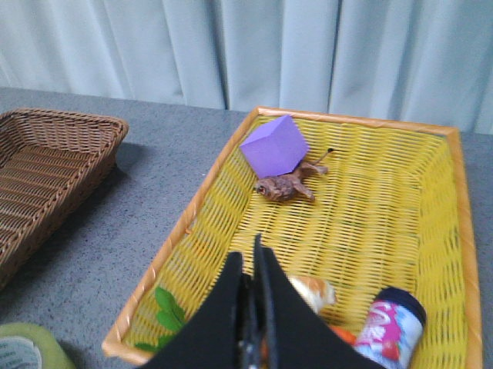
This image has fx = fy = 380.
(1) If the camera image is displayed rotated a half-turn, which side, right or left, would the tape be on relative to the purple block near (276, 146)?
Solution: Right
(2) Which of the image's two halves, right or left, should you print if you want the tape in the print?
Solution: Left
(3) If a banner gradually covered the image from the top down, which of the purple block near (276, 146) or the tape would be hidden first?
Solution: The purple block
